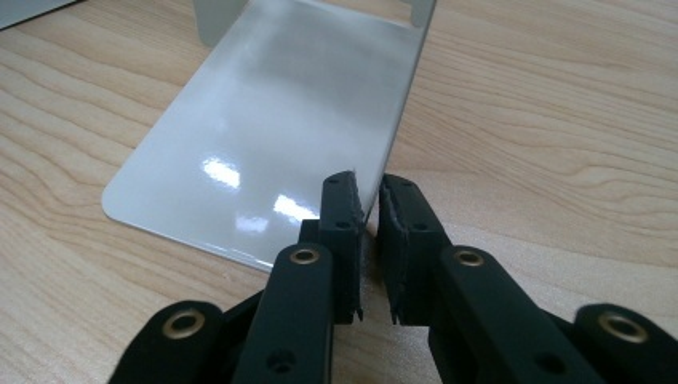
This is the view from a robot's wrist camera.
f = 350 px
real distance pixel (512, 32) to pixel (96, 66) - 0.195 metres
spatial distance pixel (360, 109) to pixel (218, 132) - 0.052 metres
nearest to cam (pixel (314, 136)|pixel (512, 32)) - Pixel (314, 136)
pixel (122, 282) distance from lens - 0.102 metres
